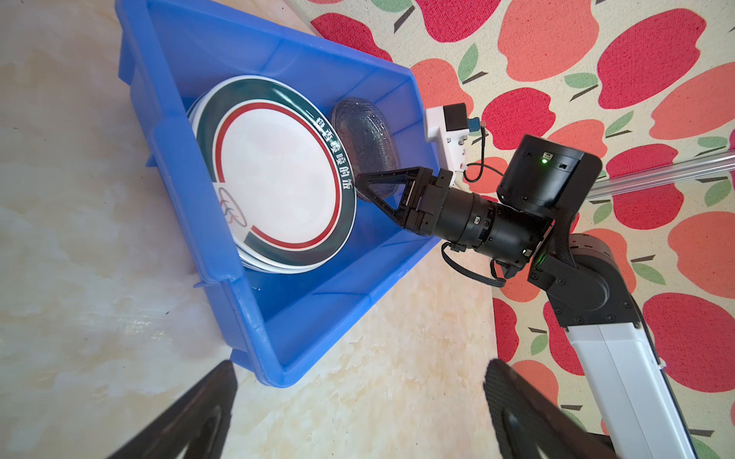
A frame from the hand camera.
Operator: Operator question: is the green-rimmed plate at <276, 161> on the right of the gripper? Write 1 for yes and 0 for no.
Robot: 0
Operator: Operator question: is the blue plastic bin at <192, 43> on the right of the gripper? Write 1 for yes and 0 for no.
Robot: 0
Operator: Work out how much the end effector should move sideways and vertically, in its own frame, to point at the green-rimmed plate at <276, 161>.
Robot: It's 8.4 cm to the left and 2.4 cm up.
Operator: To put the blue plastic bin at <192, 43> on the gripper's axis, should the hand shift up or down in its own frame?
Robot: For pointing at the blue plastic bin at <192, 43>, the required vertical shift in the gripper frame is up.
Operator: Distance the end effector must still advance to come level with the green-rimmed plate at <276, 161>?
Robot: 20.4 cm or so.
